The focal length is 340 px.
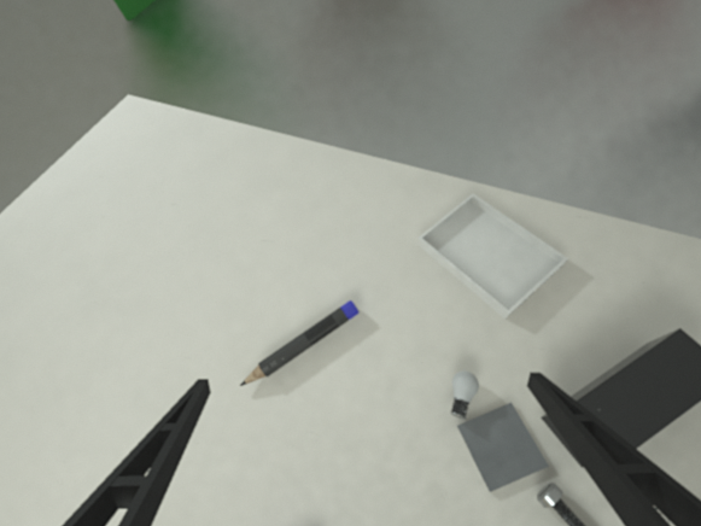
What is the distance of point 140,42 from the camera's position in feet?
6.96

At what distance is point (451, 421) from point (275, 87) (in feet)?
5.79

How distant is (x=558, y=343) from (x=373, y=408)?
185mm

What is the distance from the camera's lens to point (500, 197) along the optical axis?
417 millimetres

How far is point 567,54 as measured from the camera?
1.49 meters

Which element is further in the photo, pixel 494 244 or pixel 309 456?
pixel 494 244

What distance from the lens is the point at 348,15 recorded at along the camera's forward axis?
1912 millimetres

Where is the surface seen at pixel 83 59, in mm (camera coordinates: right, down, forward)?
(-1672, -1271, 2125)

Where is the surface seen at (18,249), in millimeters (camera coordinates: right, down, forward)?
(-487, -19, 492)

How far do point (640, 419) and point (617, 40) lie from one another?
6.127 ft

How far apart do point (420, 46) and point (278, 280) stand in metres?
1.71

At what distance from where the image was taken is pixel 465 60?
5.155 feet

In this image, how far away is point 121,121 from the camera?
0.61 m

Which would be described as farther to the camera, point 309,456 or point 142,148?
point 142,148

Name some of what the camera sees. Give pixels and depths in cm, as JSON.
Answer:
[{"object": "tile", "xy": [502, 446], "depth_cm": 29.0}, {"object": "marker", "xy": [303, 342], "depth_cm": 34.6}, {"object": "tray", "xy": [491, 253], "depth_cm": 37.9}, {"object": "bolt", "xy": [570, 518], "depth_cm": 25.5}, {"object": "block", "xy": [650, 387], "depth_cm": 26.2}, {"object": "bulb", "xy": [463, 392], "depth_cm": 30.0}]

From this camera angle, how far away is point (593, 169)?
1.19 meters

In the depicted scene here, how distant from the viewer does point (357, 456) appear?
30.4 centimetres
